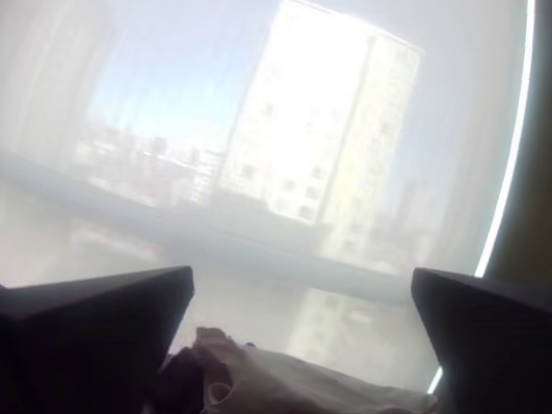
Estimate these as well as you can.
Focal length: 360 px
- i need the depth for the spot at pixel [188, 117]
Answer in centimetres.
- Close to 63.0 cm.
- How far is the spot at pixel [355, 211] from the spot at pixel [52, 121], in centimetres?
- That's roughly 63.5 cm.
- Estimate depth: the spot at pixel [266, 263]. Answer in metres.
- It's about 0.669 m away.
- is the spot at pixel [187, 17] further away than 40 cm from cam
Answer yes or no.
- yes
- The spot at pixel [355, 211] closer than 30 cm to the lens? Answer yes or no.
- no
